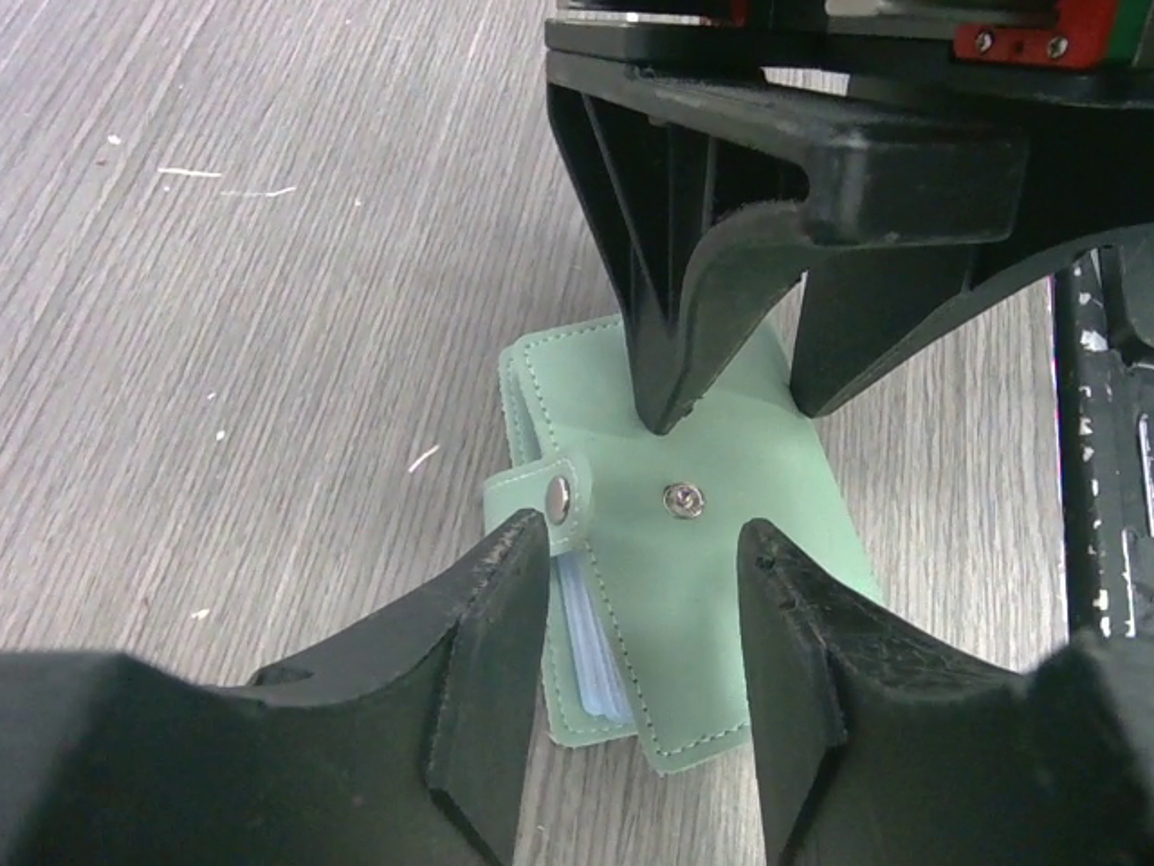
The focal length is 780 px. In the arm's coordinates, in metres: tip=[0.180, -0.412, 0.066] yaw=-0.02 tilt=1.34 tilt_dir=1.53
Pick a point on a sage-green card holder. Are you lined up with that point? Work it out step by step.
Sage-green card holder: at (646, 497)
Going straight down, the gripper lands at: (631, 565)
Error right in the image ≈ 0.004 m
Error up in the image ≈ 0.016 m
Image right, in the arm's axes = (cos(yaw), sin(yaw)) = (cos(-0.02), sin(-0.02)) = (1.000, -0.020)
Image up, in the arm's axes = (-sin(yaw), cos(yaw)) = (0.020, 1.000)
Move = error right * image right + error up * image up = 0.004 * (1.000, -0.020) + 0.016 * (0.020, 1.000) = (0.004, 0.016) m
New position = tip + move = (0.180, -0.412) + (0.004, 0.016) = (0.184, -0.396) m
Distance to move = sqrt(0.004^2 + 0.016^2) = 0.016 m
Lined up (within 0.02 m)? 0.016 < 0.02, so yes
